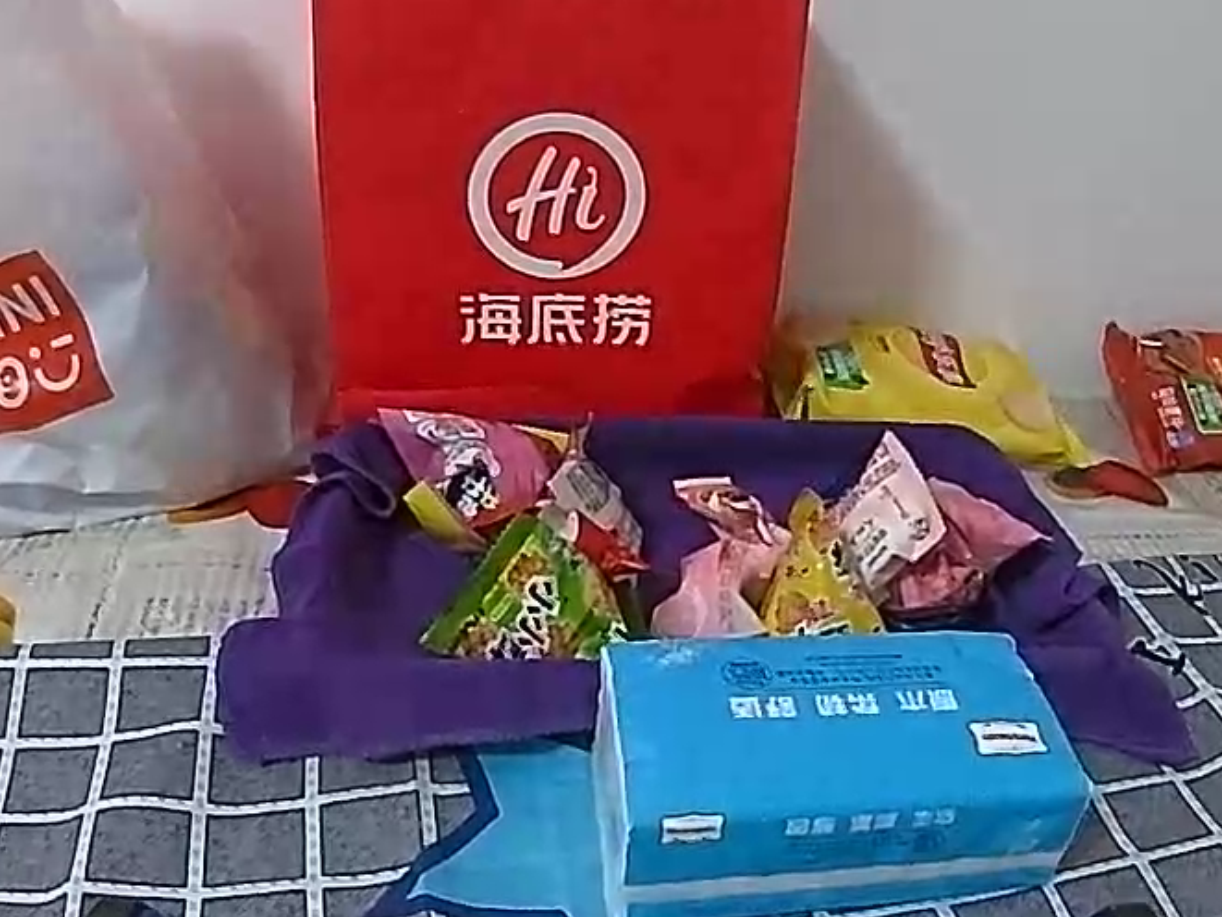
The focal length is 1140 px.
Photographed from the same distance, which would take up more pixels in the image, the blue box at (760, 777) or the white plastic bag at (32, 326)?
the white plastic bag
Sweeping sideways from the photo's centre, which direction gets you to the edge without ever passing the purple towel at (329, 677), left or right?
right
Which would take more copies to span the length of a table: the blue box at (760, 777) or the white plastic bag at (32, 326)?
the blue box
